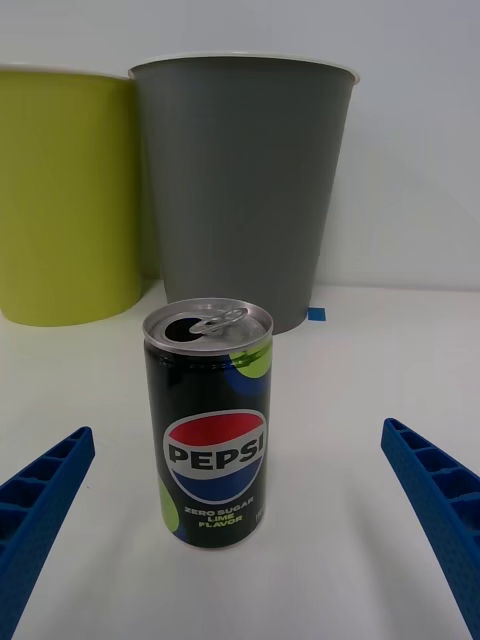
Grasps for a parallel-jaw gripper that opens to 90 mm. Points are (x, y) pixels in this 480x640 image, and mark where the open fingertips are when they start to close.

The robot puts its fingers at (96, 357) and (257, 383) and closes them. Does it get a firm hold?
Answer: No

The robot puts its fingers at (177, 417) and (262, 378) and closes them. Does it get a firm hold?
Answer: No

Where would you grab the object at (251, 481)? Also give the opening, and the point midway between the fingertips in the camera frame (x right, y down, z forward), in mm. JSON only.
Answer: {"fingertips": [[120, 387], [292, 381]], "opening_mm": 74, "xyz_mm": [-12, 26, 168]}

